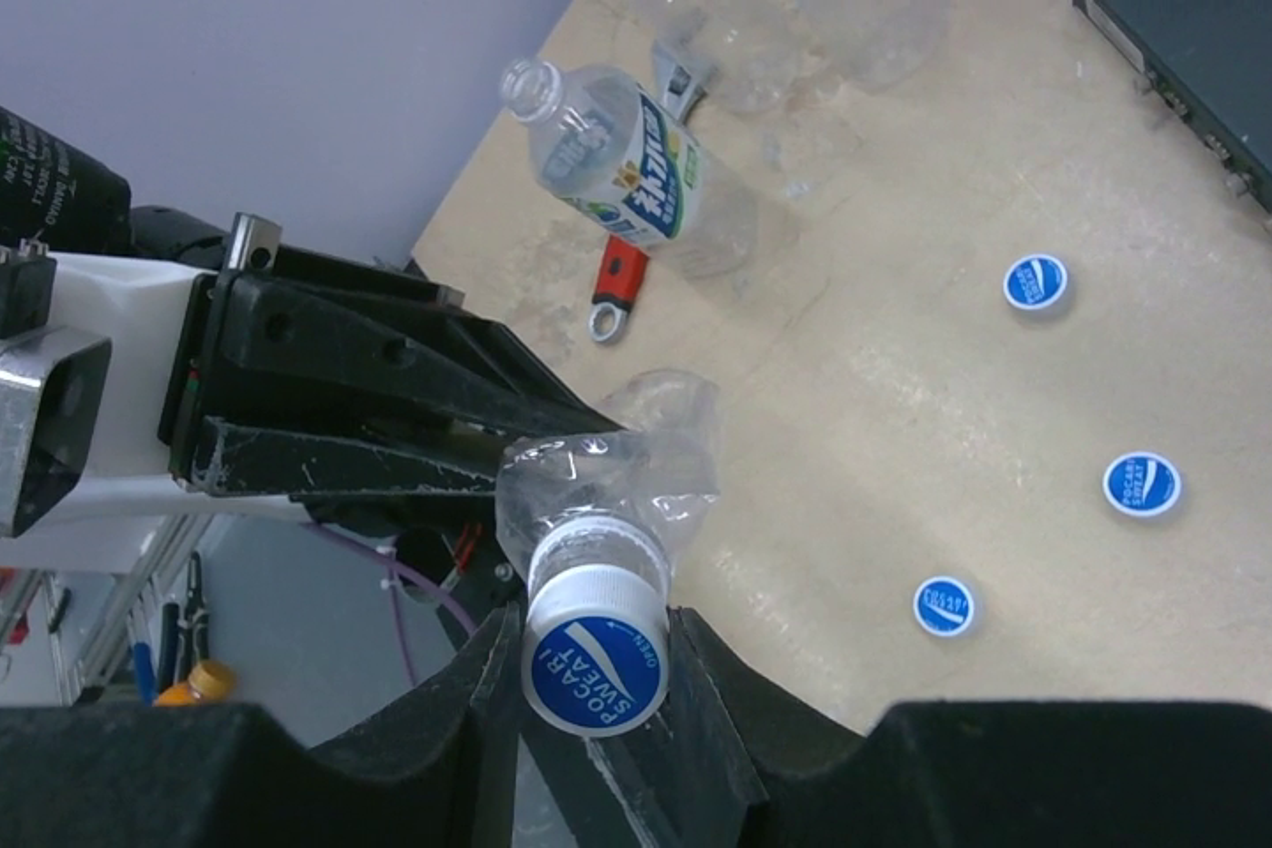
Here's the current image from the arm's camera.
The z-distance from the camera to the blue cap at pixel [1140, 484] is 336 millimetres.
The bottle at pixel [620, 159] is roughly 70 millimetres across.
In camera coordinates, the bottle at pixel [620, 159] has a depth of 399 millimetres.
